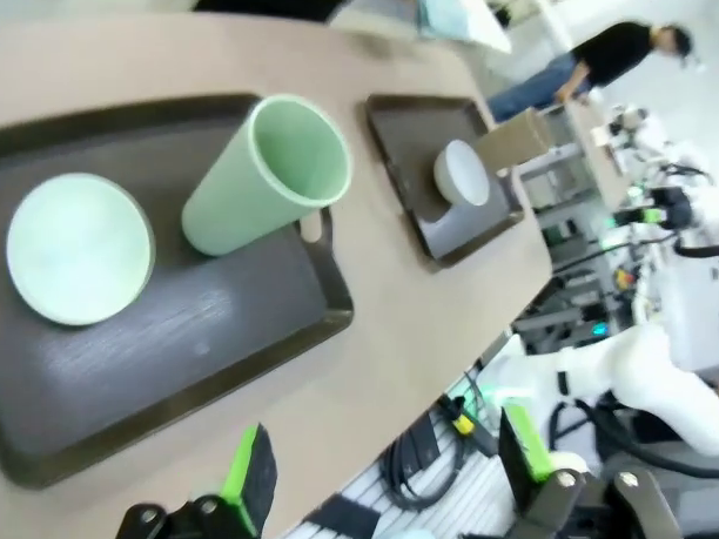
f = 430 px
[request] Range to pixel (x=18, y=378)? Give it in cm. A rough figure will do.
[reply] Looks like 25 cm.
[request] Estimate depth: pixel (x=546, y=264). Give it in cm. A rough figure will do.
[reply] About 97 cm from the camera.
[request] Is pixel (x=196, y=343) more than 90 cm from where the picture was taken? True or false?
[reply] False
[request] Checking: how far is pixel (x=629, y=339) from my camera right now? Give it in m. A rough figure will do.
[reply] Close to 0.74 m.
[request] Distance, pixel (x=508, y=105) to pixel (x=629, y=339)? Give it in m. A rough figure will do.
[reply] Around 1.59 m, point to point.
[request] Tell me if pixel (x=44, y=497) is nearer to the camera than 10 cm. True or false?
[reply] False
